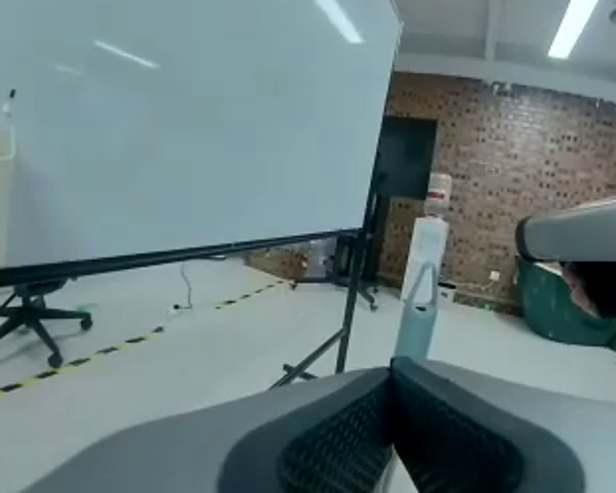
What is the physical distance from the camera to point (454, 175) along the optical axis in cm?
272.3

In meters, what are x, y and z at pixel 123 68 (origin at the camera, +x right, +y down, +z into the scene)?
(-0.224, -0.196, 0.301)

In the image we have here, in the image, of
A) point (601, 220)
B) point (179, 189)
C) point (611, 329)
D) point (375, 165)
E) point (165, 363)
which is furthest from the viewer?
point (611, 329)

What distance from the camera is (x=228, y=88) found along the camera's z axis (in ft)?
1.440

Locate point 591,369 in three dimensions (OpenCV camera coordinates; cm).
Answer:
(195.9, 97.6, 147.1)

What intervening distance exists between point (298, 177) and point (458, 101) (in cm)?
281.6

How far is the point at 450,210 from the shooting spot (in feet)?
9.144

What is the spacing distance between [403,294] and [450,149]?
1.575 metres

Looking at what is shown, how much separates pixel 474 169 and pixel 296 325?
2.264m

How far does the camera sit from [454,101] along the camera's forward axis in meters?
2.622

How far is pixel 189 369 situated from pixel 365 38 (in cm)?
155.7

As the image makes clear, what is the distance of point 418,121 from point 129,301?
8.316ft

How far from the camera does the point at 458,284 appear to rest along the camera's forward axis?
2825 millimetres

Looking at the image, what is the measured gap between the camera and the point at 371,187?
111.1 cm

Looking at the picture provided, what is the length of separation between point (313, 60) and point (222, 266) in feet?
8.835

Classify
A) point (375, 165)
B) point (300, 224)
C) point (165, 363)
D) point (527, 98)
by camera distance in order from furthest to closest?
point (527, 98), point (165, 363), point (375, 165), point (300, 224)

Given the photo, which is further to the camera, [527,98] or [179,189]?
[527,98]

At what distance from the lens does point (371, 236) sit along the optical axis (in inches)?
112.61

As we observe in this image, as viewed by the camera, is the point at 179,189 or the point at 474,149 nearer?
the point at 179,189

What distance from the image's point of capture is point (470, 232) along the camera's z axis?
271.3 centimetres

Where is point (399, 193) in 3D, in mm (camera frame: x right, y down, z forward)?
(748, -446, 2364)

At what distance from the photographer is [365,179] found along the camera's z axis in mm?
1036

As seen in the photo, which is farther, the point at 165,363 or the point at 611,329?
the point at 611,329
